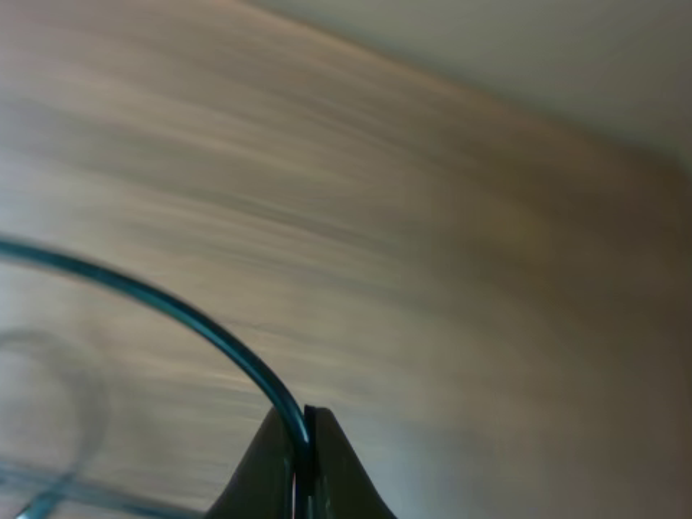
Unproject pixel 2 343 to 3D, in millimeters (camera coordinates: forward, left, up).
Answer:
(313, 248, -61)

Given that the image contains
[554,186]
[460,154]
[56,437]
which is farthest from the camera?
[554,186]

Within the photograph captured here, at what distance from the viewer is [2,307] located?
1.047 ft

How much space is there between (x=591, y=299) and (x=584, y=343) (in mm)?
57

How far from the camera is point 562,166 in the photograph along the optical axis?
609 mm

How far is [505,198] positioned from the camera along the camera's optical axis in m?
0.553

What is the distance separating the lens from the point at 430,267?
1.591 ft

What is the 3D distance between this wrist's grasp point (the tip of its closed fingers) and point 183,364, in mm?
297

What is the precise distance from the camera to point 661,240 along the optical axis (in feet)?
2.121

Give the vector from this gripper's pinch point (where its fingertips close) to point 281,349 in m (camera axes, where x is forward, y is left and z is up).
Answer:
(0.304, 0.047, -0.043)

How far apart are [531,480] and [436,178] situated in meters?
0.316

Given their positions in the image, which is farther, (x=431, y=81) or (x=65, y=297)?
(x=431, y=81)

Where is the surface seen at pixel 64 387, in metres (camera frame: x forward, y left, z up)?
(0.323, 0.206, -0.093)

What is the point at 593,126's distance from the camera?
25.55 inches

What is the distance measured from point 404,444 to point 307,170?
0.883ft

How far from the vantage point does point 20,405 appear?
0.308 meters

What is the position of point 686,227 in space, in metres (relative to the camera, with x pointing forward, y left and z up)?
(0.677, -0.461, 0.044)

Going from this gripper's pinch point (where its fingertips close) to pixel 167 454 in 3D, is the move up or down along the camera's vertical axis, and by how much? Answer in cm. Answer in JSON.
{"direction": "down", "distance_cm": 11.3}

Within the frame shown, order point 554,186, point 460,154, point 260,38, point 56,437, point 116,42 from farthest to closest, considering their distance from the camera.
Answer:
point 554,186 > point 460,154 > point 260,38 > point 116,42 > point 56,437

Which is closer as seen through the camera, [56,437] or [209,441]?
[56,437]

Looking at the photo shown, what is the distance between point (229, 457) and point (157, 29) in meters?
0.393

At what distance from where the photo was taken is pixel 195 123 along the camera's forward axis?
42.0cm

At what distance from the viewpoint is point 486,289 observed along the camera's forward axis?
1.663ft

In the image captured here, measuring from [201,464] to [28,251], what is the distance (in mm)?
211

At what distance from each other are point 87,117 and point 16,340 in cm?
19.3

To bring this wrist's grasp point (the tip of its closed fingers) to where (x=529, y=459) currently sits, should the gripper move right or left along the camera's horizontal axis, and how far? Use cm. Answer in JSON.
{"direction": "right", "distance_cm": 18.6}

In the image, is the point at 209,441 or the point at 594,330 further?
the point at 594,330
